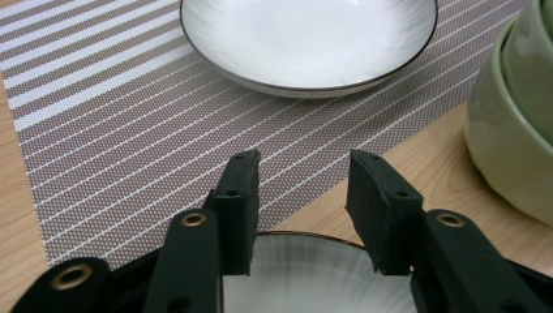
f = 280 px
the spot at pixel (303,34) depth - 22.0 cm
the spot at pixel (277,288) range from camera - 11.9 cm
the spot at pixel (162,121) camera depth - 19.3 cm
